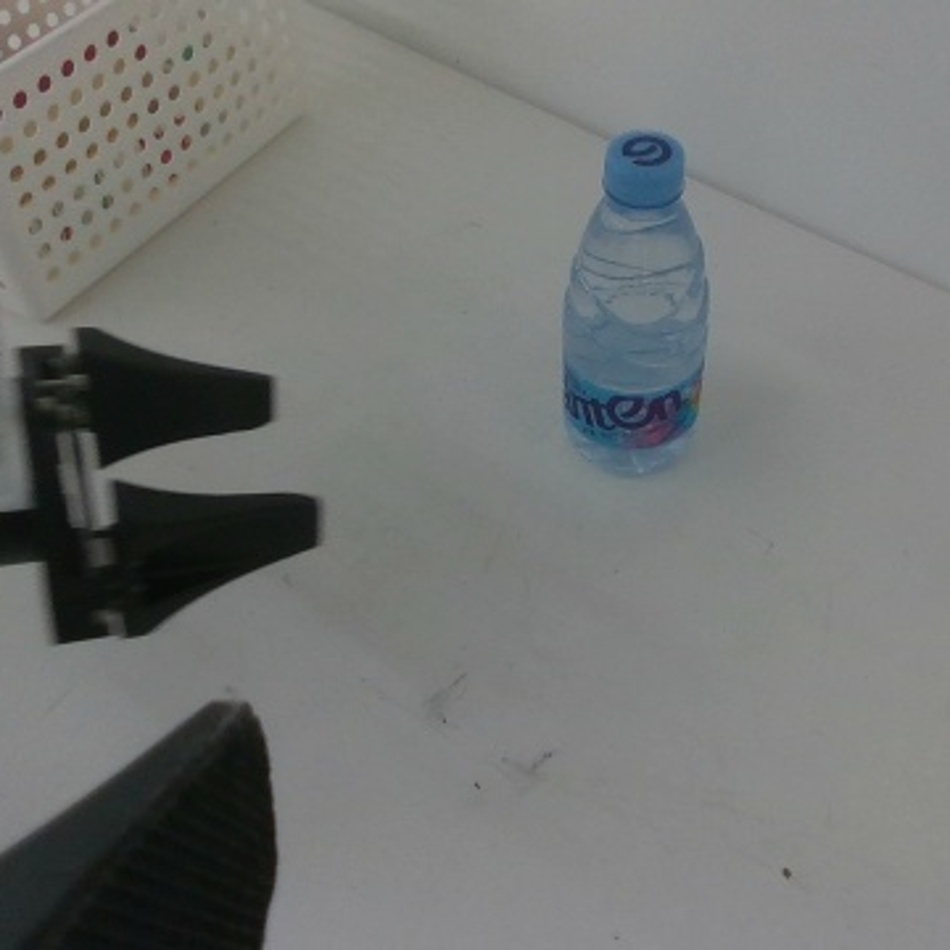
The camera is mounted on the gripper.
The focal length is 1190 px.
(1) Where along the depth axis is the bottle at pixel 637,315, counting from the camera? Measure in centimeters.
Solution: Measured from the camera, the bottle at pixel 637,315 is 49.0 centimeters away.
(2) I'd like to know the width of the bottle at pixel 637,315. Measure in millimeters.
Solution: The estimated width of the bottle at pixel 637,315 is 61 millimeters.
